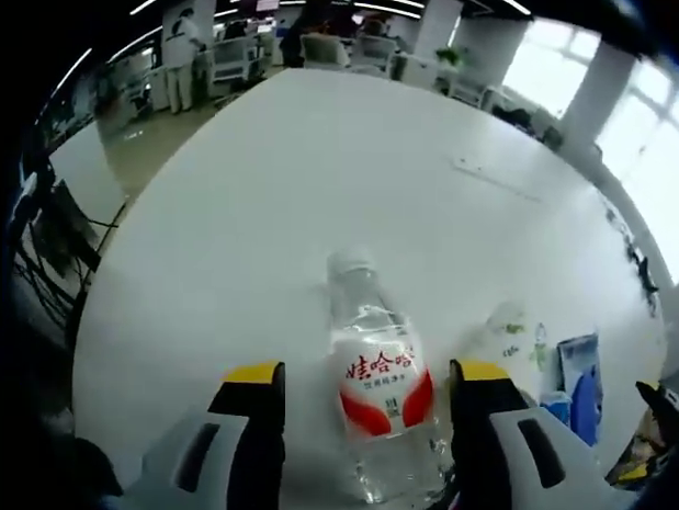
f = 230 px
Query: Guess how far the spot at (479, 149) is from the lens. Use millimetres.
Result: 397 millimeters
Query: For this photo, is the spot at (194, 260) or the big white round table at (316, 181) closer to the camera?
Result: the spot at (194, 260)
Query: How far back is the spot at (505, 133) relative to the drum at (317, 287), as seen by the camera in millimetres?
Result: drum not found
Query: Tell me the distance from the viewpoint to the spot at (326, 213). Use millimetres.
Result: 227 millimeters
